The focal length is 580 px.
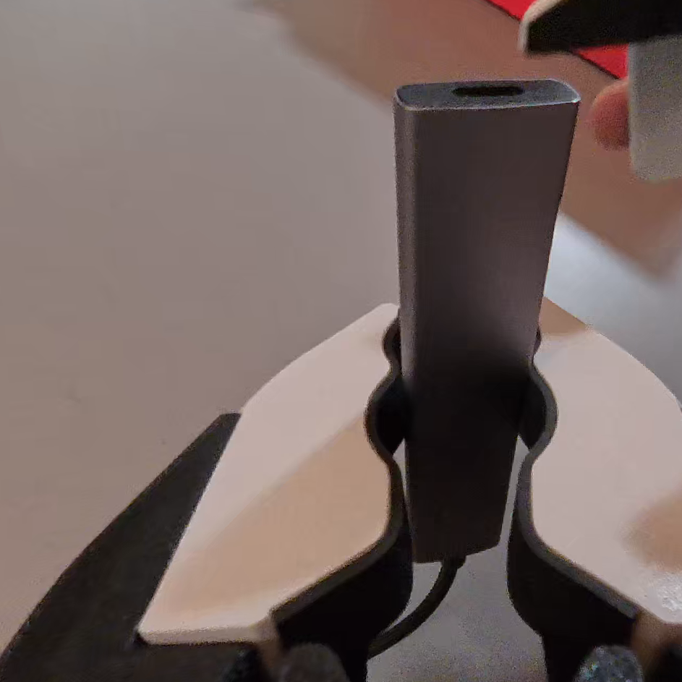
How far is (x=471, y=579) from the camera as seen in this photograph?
19.0 cm

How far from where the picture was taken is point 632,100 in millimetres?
127

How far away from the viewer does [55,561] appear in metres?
0.196

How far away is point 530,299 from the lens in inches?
3.46

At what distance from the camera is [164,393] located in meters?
0.227

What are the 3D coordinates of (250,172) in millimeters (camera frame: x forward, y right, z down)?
(289, -36, -78)

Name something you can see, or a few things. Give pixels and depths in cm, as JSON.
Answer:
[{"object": "grey bench", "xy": [39, 146], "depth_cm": 29.0}]

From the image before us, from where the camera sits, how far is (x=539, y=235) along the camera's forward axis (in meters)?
0.081

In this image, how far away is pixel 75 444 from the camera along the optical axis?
8.50 inches

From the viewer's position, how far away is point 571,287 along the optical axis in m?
0.258
